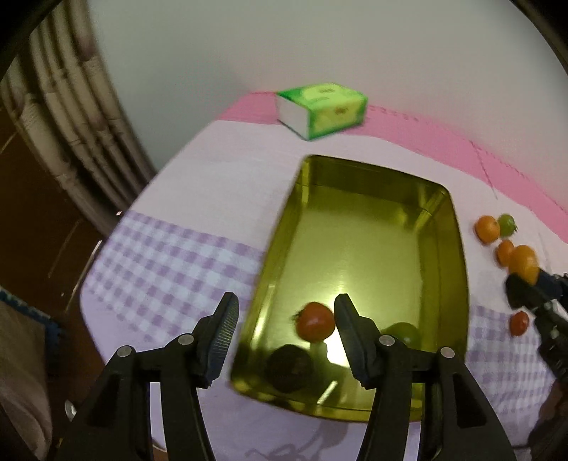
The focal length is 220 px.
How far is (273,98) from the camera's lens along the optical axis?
16.87 inches

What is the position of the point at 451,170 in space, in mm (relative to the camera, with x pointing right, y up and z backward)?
(288, 120, -284)

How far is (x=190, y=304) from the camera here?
0.196 meters

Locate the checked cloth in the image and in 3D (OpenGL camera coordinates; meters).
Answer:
[170,255], at (-0.131, -0.019, -0.227)

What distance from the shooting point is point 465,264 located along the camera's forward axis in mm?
146

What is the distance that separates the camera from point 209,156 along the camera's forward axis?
31.9 centimetres

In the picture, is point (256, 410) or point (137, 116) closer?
point (256, 410)

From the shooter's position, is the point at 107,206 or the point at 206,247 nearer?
the point at 206,247

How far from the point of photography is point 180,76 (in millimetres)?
468

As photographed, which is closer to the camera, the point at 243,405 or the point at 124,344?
the point at 243,405

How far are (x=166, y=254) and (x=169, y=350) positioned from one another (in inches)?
7.46

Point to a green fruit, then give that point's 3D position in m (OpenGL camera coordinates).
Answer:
[405,333], at (0.094, -0.074, -0.141)

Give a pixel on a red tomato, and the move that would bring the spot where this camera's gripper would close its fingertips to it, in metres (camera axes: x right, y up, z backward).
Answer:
(315, 322), offset (0.023, -0.028, -0.027)

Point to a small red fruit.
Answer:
[519, 323]

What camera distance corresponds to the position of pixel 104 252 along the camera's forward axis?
0.775 ft

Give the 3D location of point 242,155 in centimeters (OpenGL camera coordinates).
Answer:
(-6.5, 12.8, -31.2)

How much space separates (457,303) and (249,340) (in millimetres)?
185

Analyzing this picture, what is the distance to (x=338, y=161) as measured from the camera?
224 millimetres

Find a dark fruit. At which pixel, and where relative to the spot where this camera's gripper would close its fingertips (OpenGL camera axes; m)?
(289,367), offset (0.004, -0.058, -0.009)

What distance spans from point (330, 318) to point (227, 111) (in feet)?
1.489

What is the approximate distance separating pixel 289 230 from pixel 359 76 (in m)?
0.398

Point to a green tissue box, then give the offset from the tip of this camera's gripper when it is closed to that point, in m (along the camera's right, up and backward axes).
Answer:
(325, 108), offset (0.061, 0.233, -0.154)

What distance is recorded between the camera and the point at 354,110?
314 millimetres
